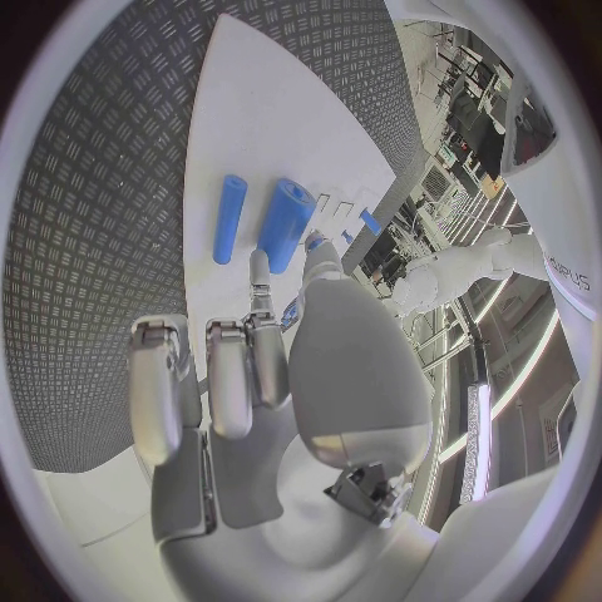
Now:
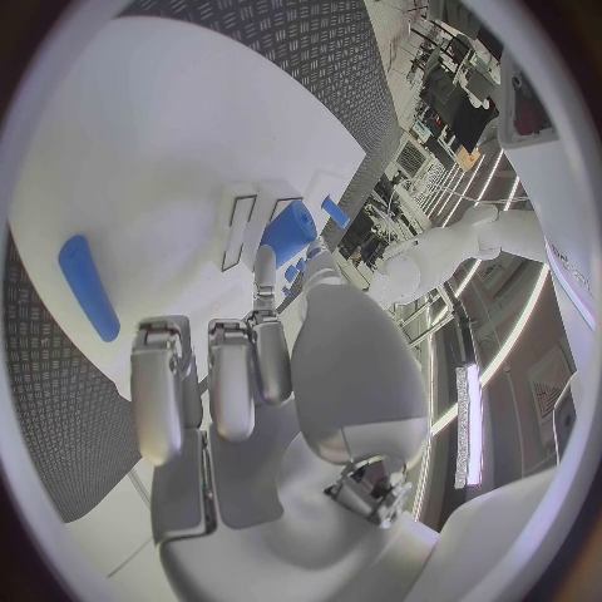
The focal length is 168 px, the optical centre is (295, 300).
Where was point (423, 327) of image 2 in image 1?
[438, 352]
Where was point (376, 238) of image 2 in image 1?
[398, 259]
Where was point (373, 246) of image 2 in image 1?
[394, 266]
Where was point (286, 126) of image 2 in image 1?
[349, 152]
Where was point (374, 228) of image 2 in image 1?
[396, 249]
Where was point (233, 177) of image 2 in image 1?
[316, 180]
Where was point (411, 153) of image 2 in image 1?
[436, 177]
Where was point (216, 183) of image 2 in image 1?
[307, 181]
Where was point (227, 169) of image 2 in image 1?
[314, 174]
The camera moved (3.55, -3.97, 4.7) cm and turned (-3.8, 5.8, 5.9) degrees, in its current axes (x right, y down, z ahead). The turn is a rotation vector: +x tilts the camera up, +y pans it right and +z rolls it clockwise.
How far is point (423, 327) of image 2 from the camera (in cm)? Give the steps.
In image 1: (438, 352)
Lens distortion: too large to triangulate
Depth by eye ≈ 200.6 cm
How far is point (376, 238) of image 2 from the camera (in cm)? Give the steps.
In image 1: (398, 259)
Lens distortion: too large to triangulate
Depth by eye ≈ 159.4 cm
